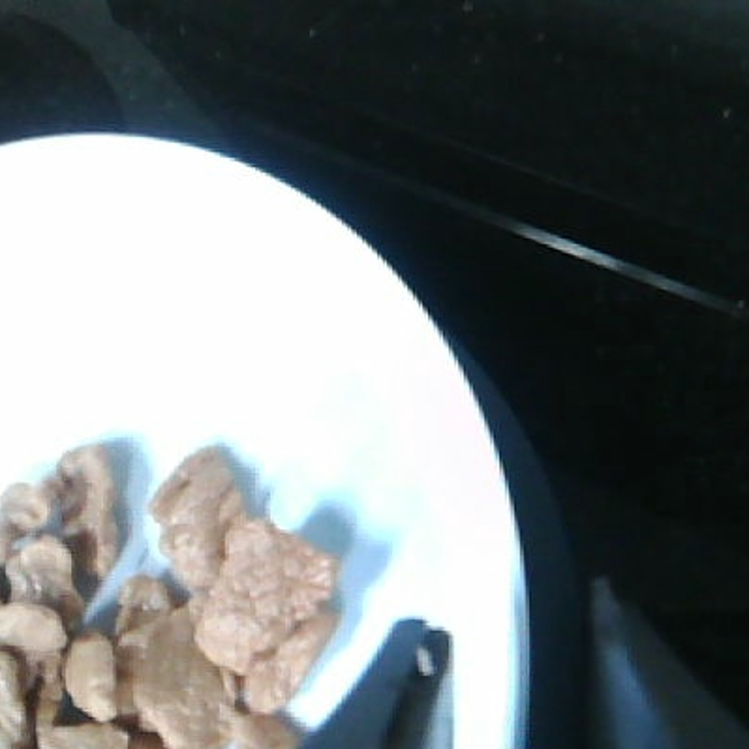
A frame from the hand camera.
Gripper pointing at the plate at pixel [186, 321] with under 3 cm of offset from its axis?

No

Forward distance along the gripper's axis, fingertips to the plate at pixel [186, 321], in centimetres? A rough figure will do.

8 cm

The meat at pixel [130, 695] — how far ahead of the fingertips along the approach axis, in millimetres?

31 mm

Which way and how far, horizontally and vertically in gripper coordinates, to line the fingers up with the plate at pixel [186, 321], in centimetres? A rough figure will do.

Left: 6 cm, up: 3 cm

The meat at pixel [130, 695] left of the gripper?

Yes

